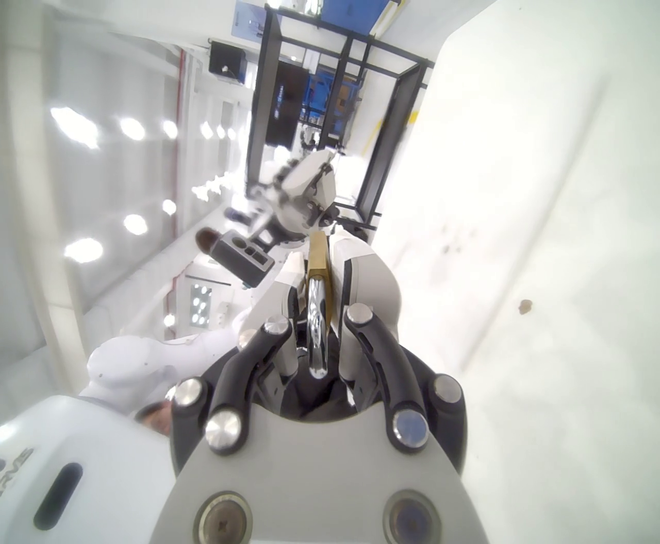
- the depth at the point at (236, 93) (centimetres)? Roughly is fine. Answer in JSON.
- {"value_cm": 442}
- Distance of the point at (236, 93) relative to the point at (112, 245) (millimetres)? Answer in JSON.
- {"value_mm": 3354}
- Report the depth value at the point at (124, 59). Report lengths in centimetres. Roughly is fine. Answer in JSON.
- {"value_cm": 291}
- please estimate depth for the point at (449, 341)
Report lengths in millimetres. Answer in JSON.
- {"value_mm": 290}
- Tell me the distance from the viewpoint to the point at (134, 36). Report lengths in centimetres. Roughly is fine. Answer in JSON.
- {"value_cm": 297}
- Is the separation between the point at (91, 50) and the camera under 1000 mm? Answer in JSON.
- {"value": false}
